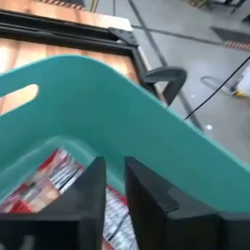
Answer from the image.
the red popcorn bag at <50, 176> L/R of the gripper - Left
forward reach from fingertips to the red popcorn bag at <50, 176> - 3.8in
